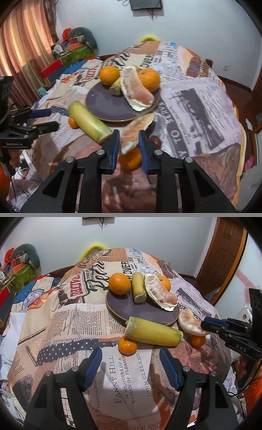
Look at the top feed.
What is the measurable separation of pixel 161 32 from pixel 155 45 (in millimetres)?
883

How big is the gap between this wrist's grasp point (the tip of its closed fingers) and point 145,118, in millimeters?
51

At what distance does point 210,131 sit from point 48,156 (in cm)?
36.4

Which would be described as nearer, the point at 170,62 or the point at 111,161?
the point at 111,161

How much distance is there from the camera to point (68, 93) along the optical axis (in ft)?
1.006

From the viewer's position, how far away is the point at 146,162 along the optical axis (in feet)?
0.225

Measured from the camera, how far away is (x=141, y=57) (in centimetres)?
45.0

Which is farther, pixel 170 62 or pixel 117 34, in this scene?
pixel 117 34

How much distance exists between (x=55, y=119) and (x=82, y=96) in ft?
0.364

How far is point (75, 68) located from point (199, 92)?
1.067m

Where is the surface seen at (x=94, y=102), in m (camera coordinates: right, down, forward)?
(-0.088, -0.016, 0.252)

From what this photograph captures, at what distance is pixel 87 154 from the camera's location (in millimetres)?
160

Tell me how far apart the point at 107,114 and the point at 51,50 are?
196.6 centimetres

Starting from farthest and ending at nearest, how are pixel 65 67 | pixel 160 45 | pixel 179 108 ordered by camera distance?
pixel 65 67 > pixel 160 45 > pixel 179 108

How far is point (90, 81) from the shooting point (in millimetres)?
330

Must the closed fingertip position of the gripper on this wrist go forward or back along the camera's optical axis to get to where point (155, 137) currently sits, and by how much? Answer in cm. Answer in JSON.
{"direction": "forward", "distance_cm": 2.6}

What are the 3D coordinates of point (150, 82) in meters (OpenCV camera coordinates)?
(0.049, -0.059, 0.219)

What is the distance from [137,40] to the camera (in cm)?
122.6

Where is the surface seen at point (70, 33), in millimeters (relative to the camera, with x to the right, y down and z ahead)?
(-987, -1289, 1160)

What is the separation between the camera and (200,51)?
0.978m

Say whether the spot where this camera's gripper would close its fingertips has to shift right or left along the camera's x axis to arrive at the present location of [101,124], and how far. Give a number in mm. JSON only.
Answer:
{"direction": "left", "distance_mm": 47}

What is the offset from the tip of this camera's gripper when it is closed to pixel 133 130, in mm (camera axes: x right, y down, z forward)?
(7, -5, 17)

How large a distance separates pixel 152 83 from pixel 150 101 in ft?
0.153

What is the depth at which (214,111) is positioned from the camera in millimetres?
193

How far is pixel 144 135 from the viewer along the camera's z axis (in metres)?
0.106

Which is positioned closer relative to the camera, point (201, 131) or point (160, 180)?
point (160, 180)

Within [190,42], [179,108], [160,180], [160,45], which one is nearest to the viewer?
[160,180]
